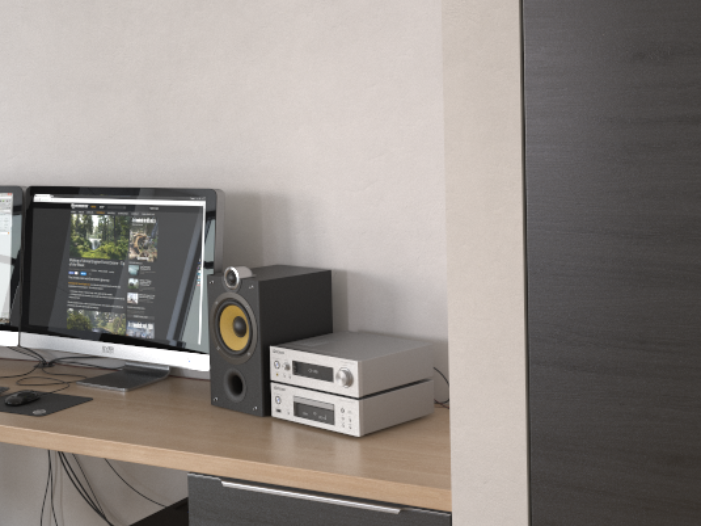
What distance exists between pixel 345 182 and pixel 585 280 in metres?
1.01

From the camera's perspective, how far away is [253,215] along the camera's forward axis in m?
3.08

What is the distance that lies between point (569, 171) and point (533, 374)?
0.37 m

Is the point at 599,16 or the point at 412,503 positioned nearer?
the point at 599,16

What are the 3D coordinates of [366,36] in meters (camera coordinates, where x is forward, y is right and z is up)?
(2.85, 0.04, 0.56)

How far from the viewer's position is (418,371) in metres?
2.71

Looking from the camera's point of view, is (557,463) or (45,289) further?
(45,289)

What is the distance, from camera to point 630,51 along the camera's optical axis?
1.95 metres

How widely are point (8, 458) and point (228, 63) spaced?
1457 millimetres

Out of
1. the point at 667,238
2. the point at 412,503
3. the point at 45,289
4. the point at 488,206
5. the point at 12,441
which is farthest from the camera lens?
the point at 45,289

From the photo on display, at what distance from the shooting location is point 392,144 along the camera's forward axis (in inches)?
112

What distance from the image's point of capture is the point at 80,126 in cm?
333

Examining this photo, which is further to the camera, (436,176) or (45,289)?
(45,289)

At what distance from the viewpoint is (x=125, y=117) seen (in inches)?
128

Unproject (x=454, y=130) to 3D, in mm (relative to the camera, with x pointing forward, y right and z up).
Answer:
(2124, 190, 243)

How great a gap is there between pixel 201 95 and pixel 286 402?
35.5 inches

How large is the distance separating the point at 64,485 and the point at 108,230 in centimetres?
86

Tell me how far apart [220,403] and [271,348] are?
0.80 feet

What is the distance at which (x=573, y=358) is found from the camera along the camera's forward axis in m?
2.07

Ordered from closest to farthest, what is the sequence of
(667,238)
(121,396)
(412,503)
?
(667,238), (412,503), (121,396)

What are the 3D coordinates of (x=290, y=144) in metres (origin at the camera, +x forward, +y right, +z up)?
(3.00, -0.16, 0.31)

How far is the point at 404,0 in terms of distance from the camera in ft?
9.16

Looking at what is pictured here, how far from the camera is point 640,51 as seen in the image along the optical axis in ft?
6.39
